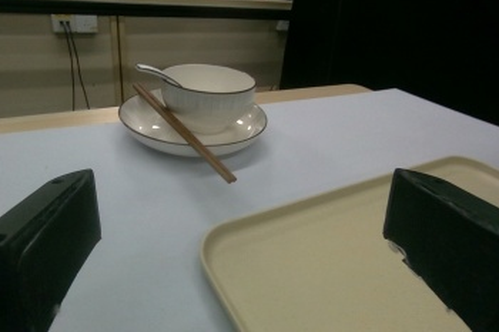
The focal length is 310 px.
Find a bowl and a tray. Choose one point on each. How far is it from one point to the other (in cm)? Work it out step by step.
Bowl: pixel (211, 100), depth ≈ 33.0 cm
Tray: pixel (305, 271), depth ≈ 22.2 cm
Difference in the image plane ≈ 15.9 cm
Depth difference = 33.0 − 22.2 = 10.8 cm
Distance = √(difference in the image plane² + depth difference²) = √(15.9² + 10.8²) = 19.2 cm
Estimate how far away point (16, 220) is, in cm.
6.4
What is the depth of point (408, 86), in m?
1.031
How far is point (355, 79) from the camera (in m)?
1.212
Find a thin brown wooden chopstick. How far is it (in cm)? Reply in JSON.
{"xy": [157, 106], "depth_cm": 36.8}
